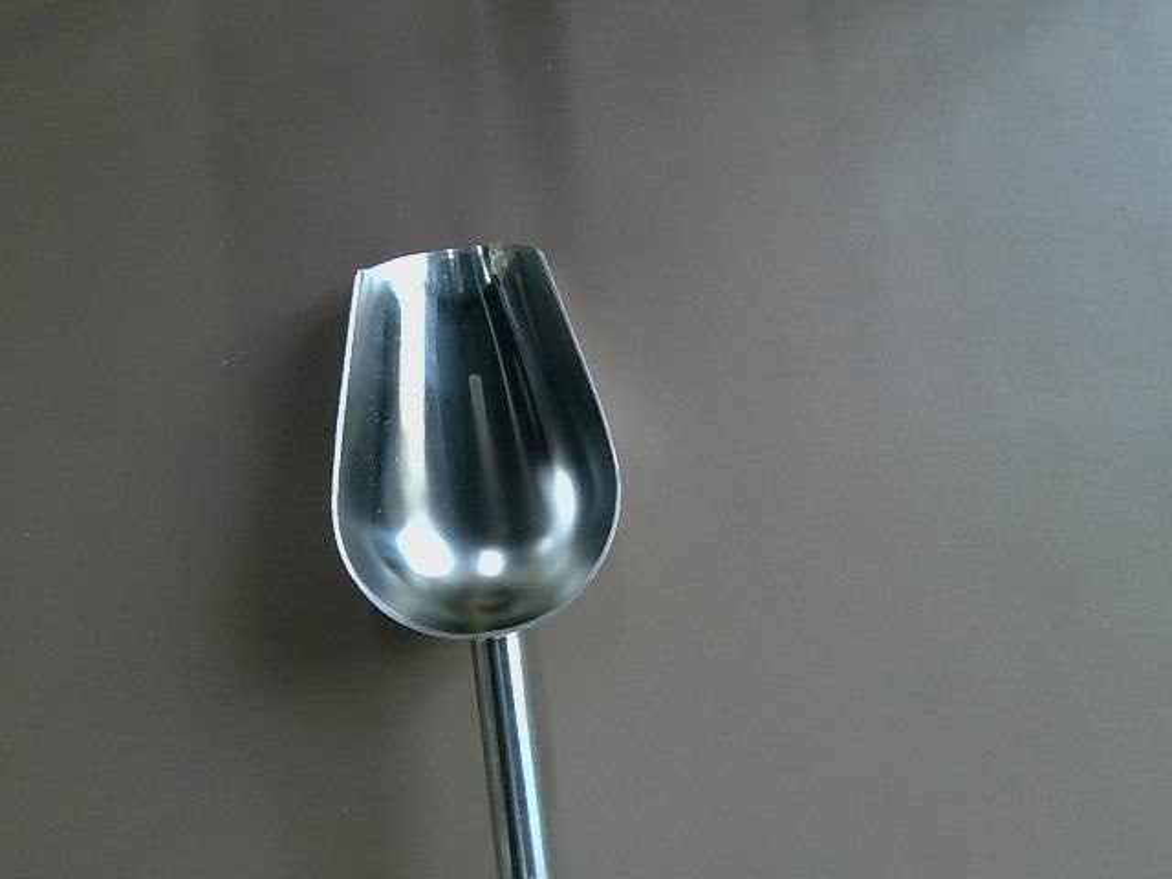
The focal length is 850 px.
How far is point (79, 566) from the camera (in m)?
0.32
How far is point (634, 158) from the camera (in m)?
0.33
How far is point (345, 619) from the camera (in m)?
0.32
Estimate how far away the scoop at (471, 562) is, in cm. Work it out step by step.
Physical span ≈ 8.5 cm
Edges: (345, 562), (601, 562)
Apparent span = 601 - 345 = 256 px
Distance from the camera = focal length * physical span / apparent span = 850 * 8.5 / 256 = 28.2 cm
